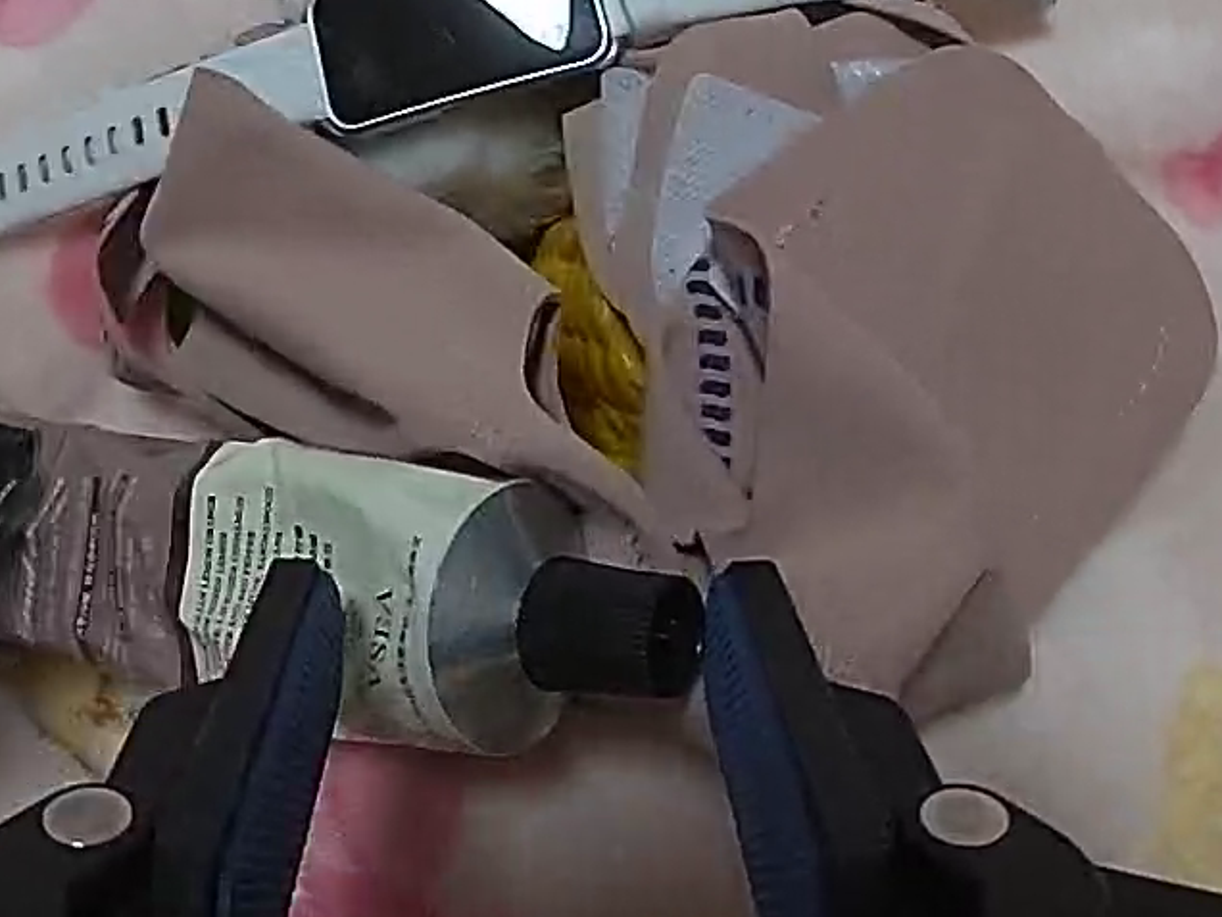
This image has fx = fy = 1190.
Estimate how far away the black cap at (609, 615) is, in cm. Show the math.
True size ~ 1.4 cm
Edge pixels: (603, 694), (614, 565)
Size in pixels = sqrt((614 - 603)**2 + (694 - 565)**2) = 129 px
Distance = focal length * true size / size in pixels = 1190 * 1.4 / 129 = 12.9 cm
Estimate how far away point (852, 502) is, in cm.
13.3
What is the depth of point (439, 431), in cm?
14.8
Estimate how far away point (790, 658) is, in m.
0.098
